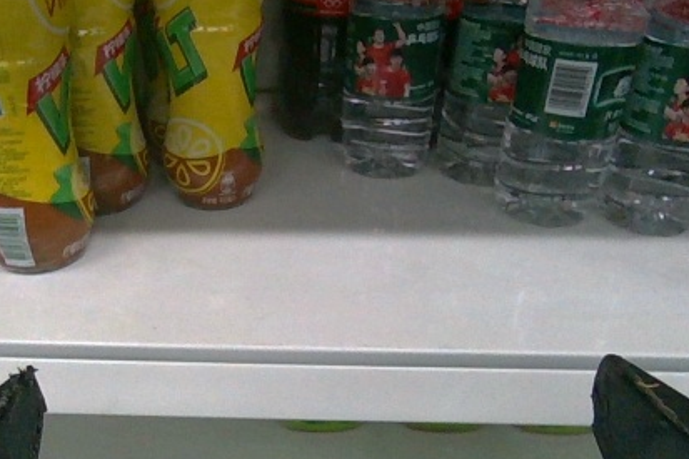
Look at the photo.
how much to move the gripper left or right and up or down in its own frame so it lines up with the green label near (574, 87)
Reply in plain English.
It's 17.4 cm to the right and 4.3 cm down.
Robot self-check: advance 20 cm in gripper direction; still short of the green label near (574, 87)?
Yes.
